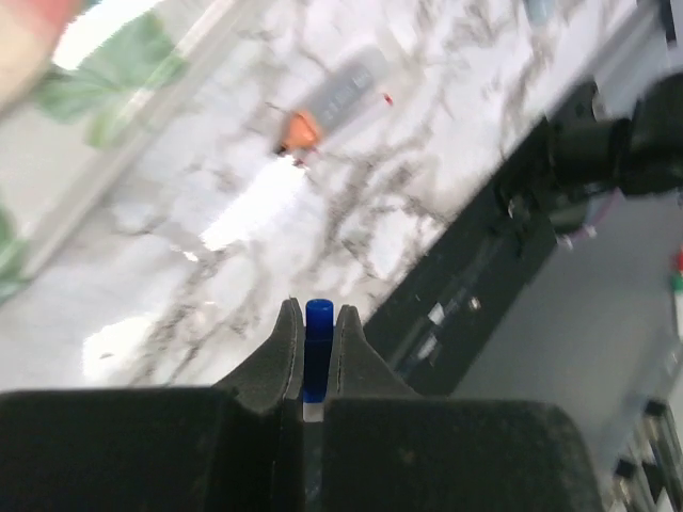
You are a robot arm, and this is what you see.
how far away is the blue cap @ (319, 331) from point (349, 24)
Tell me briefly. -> The straight-line distance between point (349, 24) and the blue cap @ (319, 331) is 237 mm.
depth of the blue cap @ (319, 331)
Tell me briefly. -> The z-distance from the camera to the blue cap @ (319, 331) is 114 mm.
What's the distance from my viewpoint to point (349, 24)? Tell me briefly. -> Seen from the camera, point (349, 24) lies at a depth of 273 mm.
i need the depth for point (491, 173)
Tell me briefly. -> Looking through the camera, point (491, 173) is about 372 mm away.
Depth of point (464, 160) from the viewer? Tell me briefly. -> Measured from the camera, point (464, 160) is 351 mm away.
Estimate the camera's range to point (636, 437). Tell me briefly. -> The distance between the lens and point (636, 437) is 638 mm.
